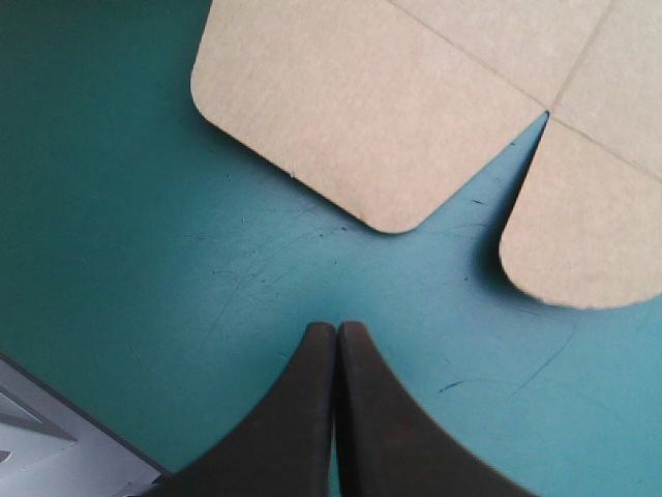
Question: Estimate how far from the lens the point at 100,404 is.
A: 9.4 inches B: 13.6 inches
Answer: A

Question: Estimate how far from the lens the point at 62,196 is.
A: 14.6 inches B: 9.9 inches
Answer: B

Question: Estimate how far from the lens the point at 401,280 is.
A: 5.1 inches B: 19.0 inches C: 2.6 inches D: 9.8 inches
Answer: D

